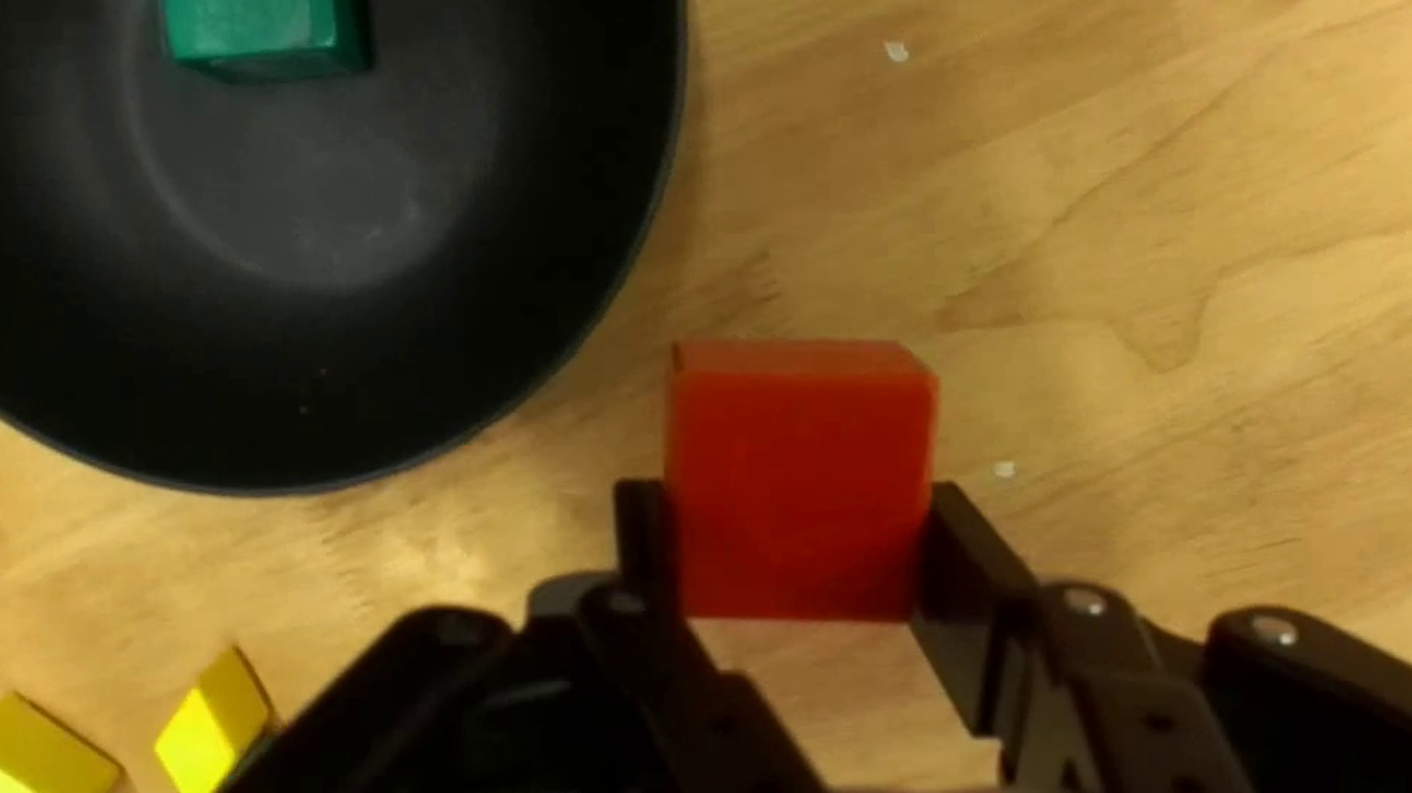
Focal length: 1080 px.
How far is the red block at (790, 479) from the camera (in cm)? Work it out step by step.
True size ~ 3.7 cm
Opposite edges: (664, 476), (931, 483)
Size in pixels = sqrt((931 - 664)**2 + (483 - 476)**2) = 267 px
Depth = focal length * true size / size in pixels = 1080 * 3.7 / 267 = 15.0 cm
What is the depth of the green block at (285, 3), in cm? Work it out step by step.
True size ~ 4.2 cm
Opposite edges: (162, 3), (364, 3)
Size in pixels = 364 - 162 = 202 px
Depth = focal length * true size / size in pixels = 1080 * 4.2 / 202 = 22.5 cm
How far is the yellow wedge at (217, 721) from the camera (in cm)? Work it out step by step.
True size ~ 3.2 cm
Opposite edges: (168, 776), (257, 678)
Size in pixels = sqrt((257 - 168)**2 + (776 - 678)**2) = 132 px
Depth = focal length * true size / size in pixels = 1080 * 3.2 / 132 = 26.2 cm
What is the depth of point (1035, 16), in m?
0.257
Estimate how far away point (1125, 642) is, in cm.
11.8
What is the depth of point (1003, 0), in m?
0.257
